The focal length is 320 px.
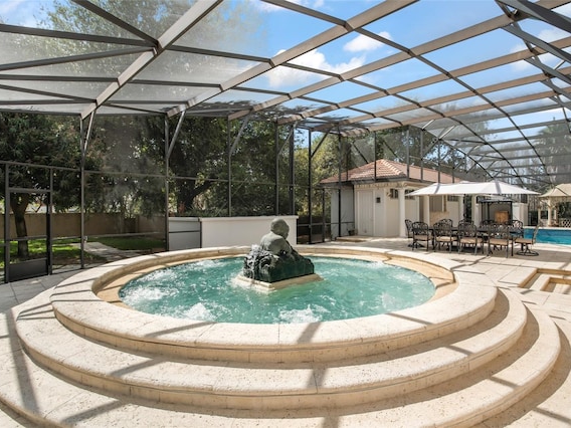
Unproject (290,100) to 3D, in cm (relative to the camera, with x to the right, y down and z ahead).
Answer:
(15, -348, 986)

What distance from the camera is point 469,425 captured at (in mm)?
2215

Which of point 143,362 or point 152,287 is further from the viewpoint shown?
point 152,287

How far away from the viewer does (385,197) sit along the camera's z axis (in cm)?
1569

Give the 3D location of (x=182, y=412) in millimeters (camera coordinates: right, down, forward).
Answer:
(-725, 1405, 2302)

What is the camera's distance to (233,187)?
45.7 feet

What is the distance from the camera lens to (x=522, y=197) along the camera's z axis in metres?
23.8

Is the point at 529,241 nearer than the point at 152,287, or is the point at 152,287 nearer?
the point at 152,287

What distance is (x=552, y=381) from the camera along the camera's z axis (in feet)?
9.18

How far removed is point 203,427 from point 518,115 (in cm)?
1438

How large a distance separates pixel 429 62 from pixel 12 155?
11513mm

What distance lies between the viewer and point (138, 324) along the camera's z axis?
3.21 m

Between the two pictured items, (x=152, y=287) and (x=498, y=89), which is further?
(x=498, y=89)

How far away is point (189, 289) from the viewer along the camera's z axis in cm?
559

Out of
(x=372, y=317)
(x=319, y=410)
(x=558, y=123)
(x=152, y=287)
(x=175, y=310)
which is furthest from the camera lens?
(x=558, y=123)

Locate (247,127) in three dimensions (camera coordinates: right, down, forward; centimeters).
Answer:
(-167, -391, 1451)

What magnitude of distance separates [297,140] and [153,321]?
14.7 meters

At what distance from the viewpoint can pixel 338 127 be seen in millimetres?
13859

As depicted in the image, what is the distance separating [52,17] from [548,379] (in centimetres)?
730

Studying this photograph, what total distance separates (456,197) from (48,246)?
2113 cm

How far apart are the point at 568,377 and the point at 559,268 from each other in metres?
5.77

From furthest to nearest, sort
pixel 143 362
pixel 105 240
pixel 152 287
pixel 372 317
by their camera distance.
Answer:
1. pixel 105 240
2. pixel 152 287
3. pixel 372 317
4. pixel 143 362

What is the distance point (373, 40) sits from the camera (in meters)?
6.37
